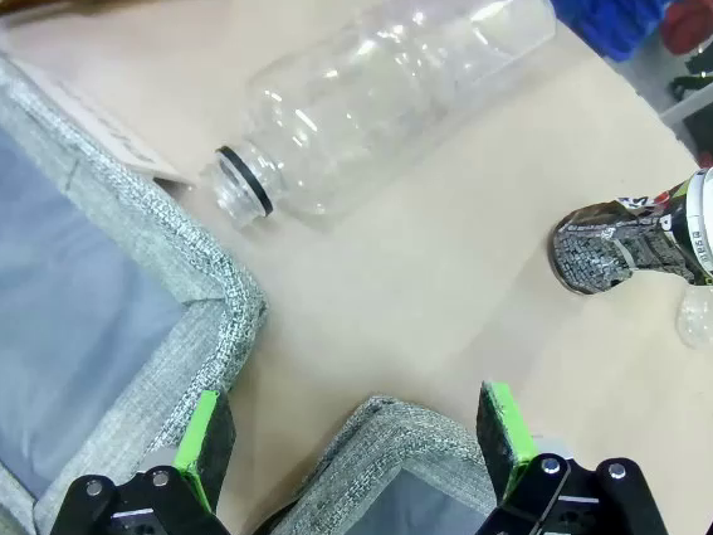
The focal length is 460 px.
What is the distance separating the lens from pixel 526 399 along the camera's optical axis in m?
0.268

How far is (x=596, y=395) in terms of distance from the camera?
0.278 m

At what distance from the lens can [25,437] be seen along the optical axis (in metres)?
0.206

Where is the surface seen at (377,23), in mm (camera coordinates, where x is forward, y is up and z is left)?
(290, 172, -16)

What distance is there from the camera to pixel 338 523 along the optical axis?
0.225m

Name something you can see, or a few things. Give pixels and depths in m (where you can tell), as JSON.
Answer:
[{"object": "dented dark can", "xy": [644, 246], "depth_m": 0.206}, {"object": "clear plastic bottle", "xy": [380, 93]}]

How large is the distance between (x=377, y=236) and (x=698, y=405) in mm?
308

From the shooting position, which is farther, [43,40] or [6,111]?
[43,40]

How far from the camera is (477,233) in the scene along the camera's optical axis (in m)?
0.278

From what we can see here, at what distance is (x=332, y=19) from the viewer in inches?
11.21

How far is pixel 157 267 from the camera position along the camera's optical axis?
0.715 feet

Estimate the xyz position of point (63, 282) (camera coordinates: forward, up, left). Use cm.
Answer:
(22.7, -0.8, 17.0)

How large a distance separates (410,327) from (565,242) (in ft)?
0.368

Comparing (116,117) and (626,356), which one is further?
(626,356)

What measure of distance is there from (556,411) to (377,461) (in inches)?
4.99

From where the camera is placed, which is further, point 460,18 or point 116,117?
point 460,18

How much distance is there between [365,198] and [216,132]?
9.8 centimetres

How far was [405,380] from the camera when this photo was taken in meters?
0.257
